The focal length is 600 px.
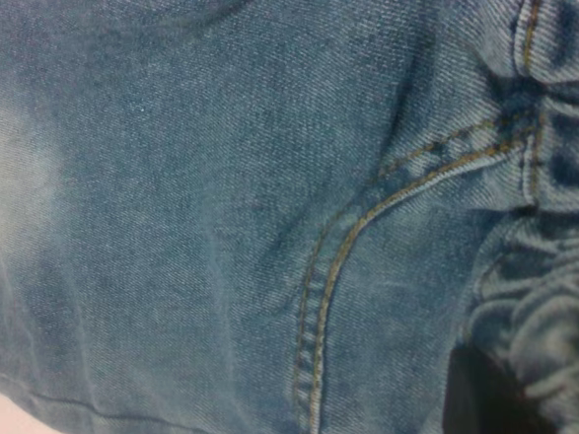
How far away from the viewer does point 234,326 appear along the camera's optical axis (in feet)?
0.62

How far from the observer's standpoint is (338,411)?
0.566 ft

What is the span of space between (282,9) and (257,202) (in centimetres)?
5.5

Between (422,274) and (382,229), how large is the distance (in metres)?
0.02

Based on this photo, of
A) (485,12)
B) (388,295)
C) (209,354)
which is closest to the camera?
(485,12)

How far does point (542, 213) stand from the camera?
0.13m

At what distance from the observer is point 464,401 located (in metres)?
0.11

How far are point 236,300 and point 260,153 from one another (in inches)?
1.84

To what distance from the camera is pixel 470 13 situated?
0.428 ft

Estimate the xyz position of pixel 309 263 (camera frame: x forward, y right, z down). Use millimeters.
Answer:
(174, 6, 14)

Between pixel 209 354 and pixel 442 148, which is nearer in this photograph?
pixel 442 148

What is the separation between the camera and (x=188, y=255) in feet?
0.68

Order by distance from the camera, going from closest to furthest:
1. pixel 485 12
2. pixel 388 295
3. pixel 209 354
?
pixel 485 12, pixel 388 295, pixel 209 354

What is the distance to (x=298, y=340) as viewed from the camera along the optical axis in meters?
0.18

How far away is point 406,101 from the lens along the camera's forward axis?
0.482 feet

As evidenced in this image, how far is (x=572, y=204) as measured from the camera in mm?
126

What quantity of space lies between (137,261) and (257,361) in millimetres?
64

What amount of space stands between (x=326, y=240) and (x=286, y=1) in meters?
0.07

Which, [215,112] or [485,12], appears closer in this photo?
[485,12]

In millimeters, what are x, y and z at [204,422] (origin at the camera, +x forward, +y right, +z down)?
(210, -30, 72)

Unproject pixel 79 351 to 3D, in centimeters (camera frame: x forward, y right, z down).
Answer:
(24.5, -8.6, 5.5)

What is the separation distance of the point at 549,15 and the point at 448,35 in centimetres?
2.2
